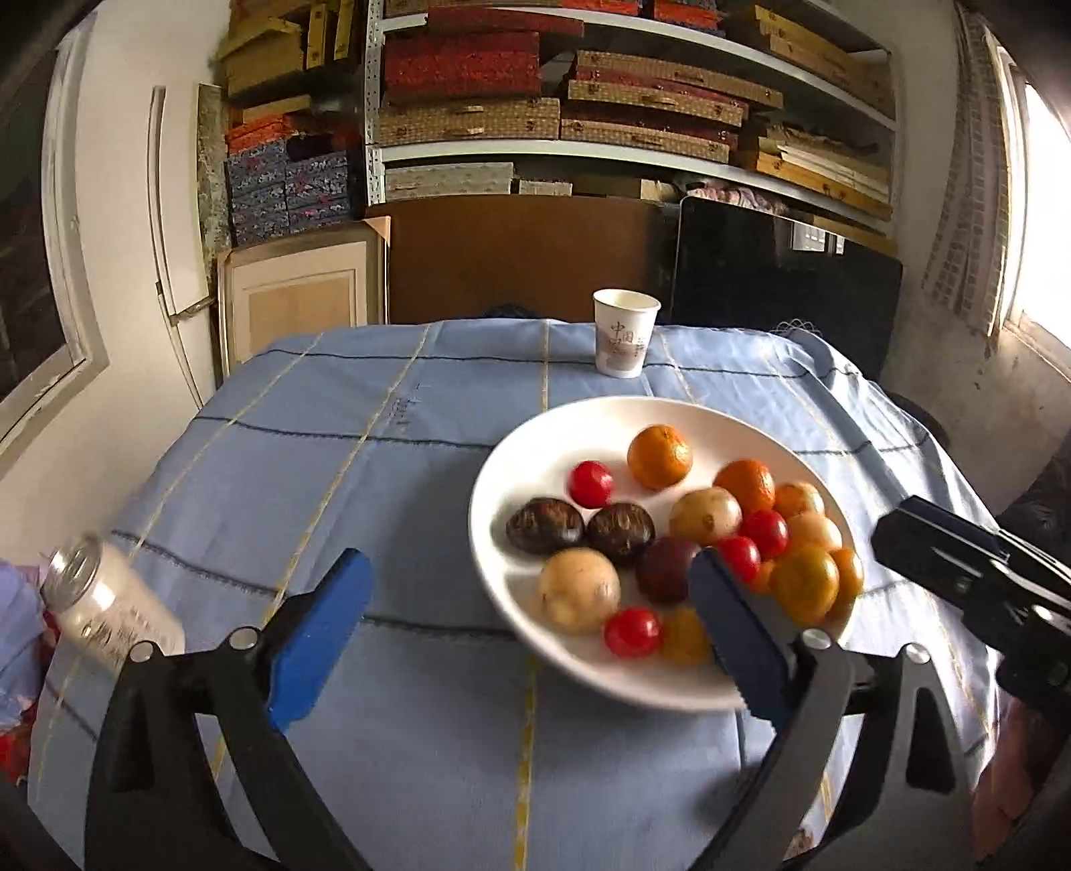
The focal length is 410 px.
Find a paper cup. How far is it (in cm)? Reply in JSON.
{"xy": [626, 332], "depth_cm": 40.9}
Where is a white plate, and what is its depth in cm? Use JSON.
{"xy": [508, 470], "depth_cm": 27.2}
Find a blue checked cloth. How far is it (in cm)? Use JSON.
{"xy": [334, 436], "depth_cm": 34.5}
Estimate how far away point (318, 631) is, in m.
0.075
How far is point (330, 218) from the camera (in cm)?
111.7
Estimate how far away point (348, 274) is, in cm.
109.0
